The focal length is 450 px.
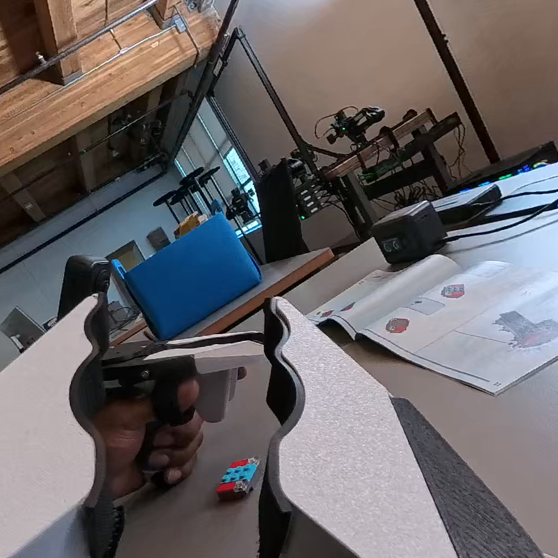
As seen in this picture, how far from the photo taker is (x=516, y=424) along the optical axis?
0.245 metres

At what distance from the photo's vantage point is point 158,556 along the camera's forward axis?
26.2 centimetres

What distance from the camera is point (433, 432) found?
0.091m

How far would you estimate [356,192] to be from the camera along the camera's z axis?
3043mm

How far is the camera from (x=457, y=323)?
1.264ft

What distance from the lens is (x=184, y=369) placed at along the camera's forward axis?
30.9cm
